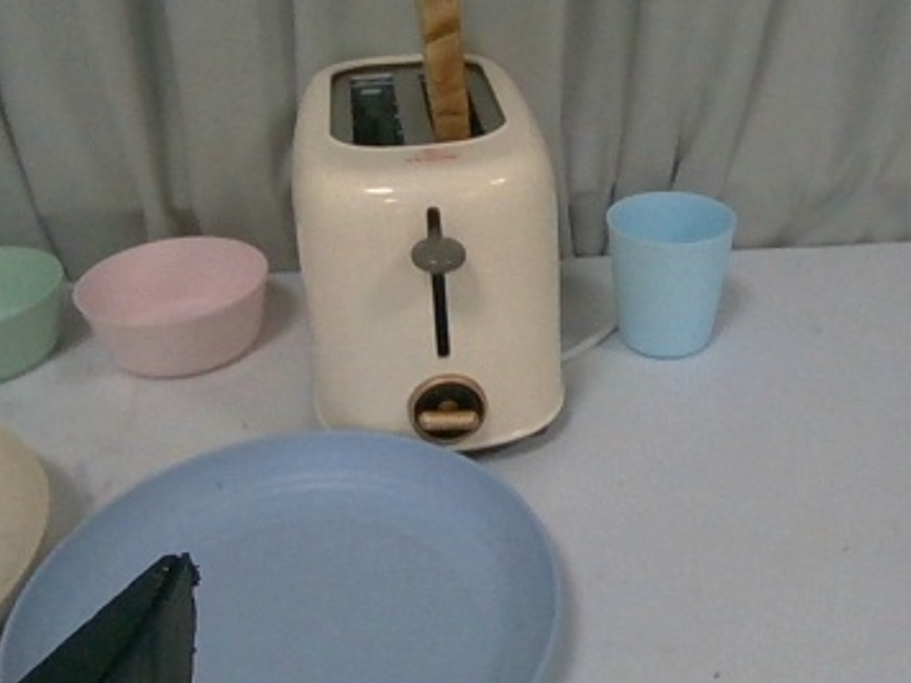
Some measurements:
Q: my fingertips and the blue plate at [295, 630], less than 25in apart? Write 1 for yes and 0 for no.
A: 1
